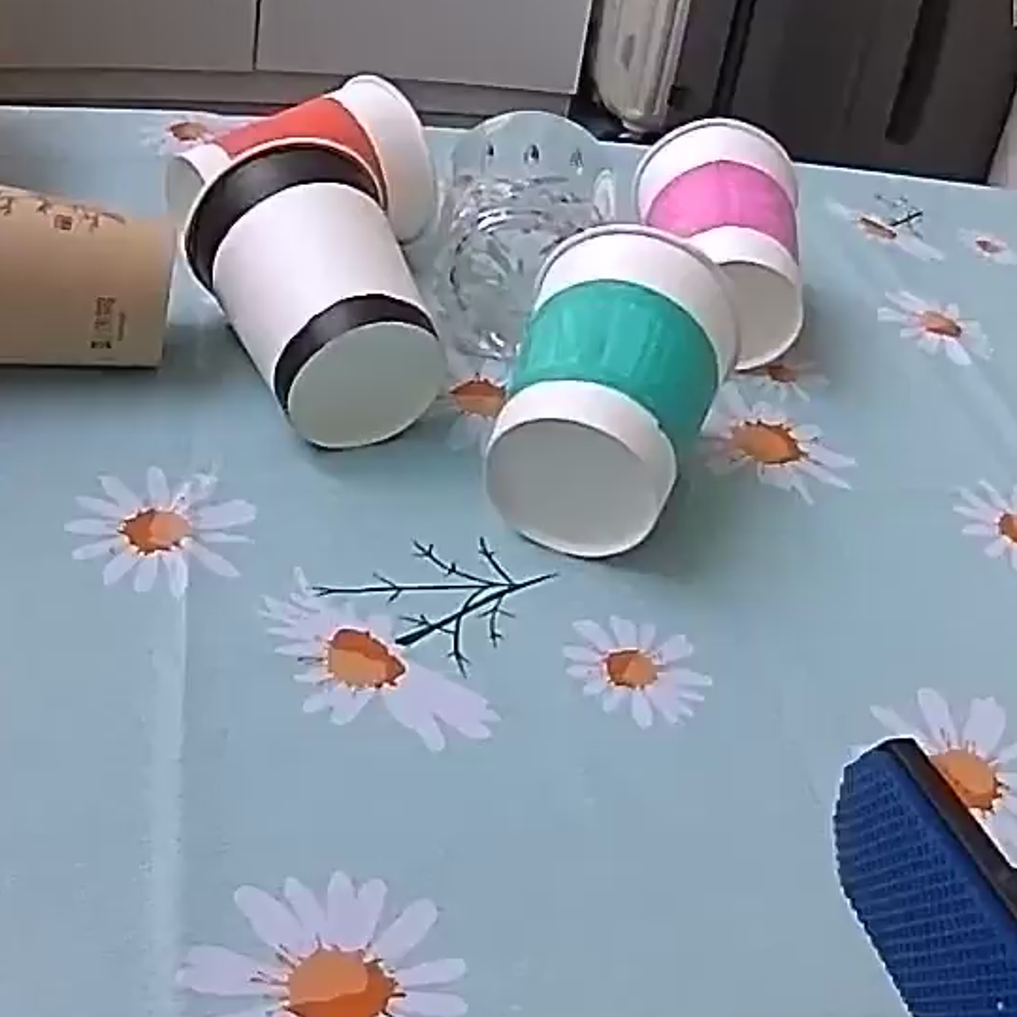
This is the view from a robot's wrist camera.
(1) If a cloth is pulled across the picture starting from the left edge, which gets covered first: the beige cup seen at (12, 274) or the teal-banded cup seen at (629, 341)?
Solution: The beige cup.
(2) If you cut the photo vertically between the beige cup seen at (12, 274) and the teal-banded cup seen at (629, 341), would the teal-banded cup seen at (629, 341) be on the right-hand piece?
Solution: Yes.
